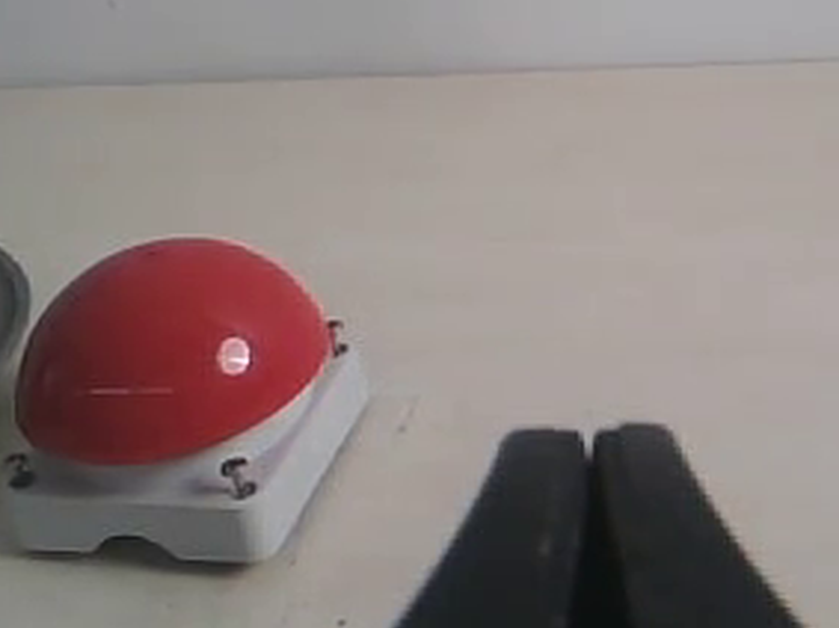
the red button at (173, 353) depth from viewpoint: 40.5 centimeters
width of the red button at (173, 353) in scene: 10.2 centimeters
